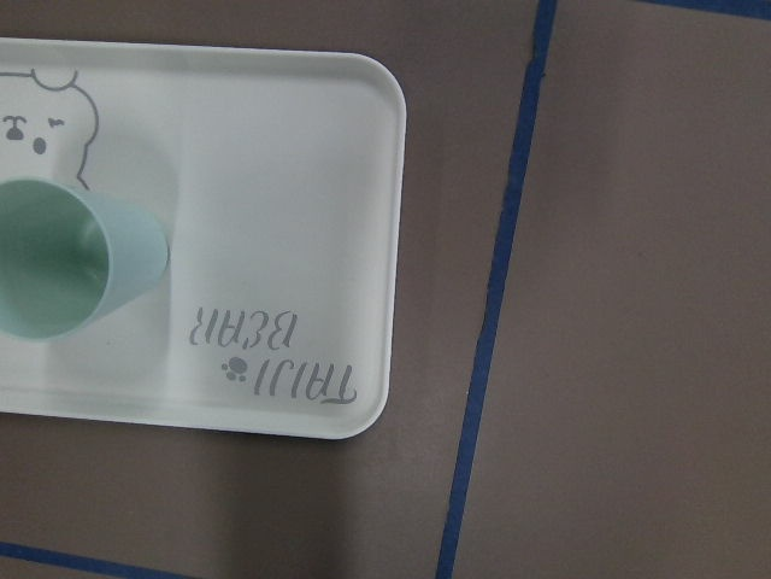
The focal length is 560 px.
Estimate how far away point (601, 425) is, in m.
0.337
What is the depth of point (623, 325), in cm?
32.9
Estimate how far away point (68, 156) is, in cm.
33.1
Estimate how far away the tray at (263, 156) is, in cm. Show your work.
Real size ~ 22.3 cm
Edges: (187, 426), (204, 48)
Apparent size = sqrt((204 - 187)**2 + (426 - 48)**2) = 378 px
Distance from the camera = focal length * real size / apparent size = 560 * 22.3 / 378 = 33.0 cm
